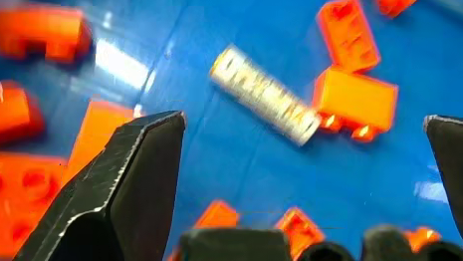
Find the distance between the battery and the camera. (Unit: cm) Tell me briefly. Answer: By my estimate, the battery is 15.9cm from the camera.
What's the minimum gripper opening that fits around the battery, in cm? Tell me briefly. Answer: In reality, the battery is 1.6cm wide.
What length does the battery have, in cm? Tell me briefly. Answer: End to end, the battery spans about 5.0cm.
